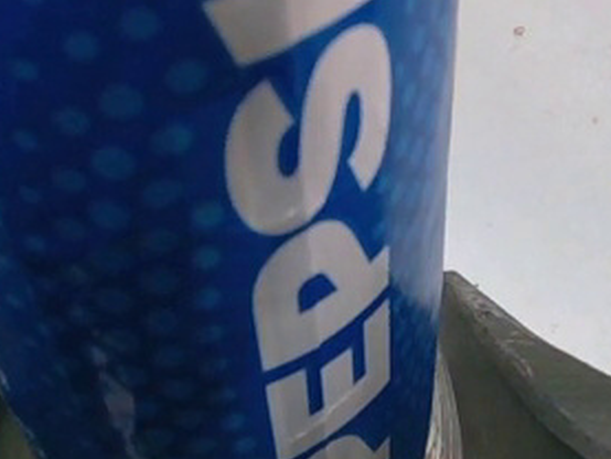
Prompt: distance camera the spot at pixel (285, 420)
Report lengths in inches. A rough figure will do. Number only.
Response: 3

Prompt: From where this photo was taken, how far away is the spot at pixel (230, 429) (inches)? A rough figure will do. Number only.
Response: 3

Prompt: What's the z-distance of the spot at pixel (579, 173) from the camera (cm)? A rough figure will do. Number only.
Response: 33

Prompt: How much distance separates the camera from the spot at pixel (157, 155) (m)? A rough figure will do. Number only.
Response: 0.06

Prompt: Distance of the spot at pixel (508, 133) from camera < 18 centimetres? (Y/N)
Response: N.

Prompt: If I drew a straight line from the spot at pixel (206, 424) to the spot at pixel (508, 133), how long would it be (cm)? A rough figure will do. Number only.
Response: 28

